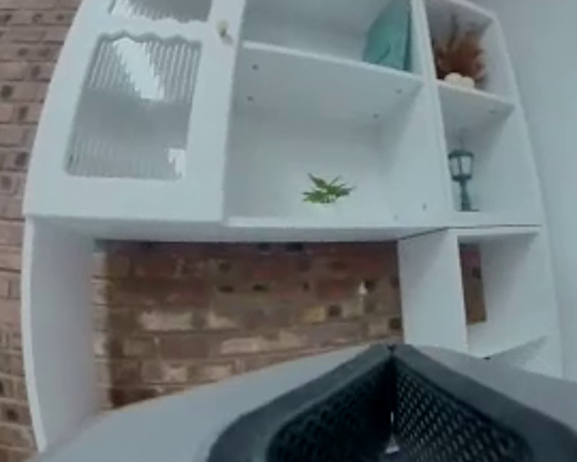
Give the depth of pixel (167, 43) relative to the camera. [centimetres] 51 centimetres
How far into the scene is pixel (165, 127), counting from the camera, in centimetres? 49 centimetres
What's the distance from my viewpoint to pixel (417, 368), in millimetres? 91 millimetres
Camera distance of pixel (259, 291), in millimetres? 807 millimetres
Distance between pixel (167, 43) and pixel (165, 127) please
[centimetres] 16 centimetres
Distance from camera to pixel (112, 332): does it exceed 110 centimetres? no
